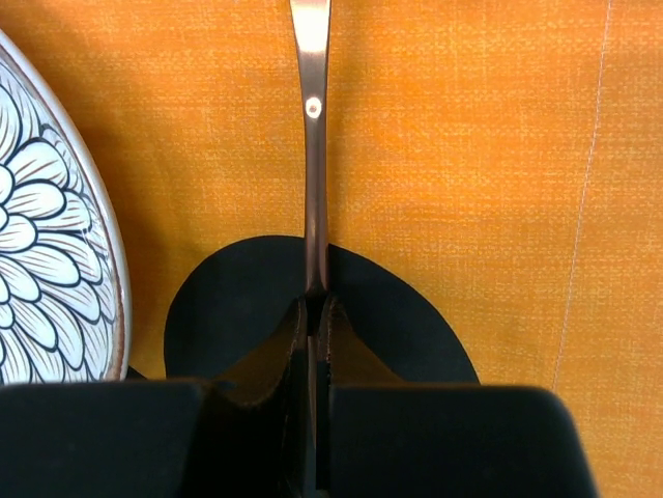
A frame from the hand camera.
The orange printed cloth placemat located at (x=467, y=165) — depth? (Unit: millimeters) Its depth is about 132 millimeters.
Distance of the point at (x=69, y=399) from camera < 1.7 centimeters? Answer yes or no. no
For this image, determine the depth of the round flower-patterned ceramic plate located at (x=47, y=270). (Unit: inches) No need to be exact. Around 6 inches.
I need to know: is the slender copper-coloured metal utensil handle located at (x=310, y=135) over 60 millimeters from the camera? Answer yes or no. yes
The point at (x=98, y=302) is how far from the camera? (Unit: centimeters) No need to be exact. The point at (x=98, y=302) sits about 16 centimeters away.
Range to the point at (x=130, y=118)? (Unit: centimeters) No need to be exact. Estimated at 14 centimeters.
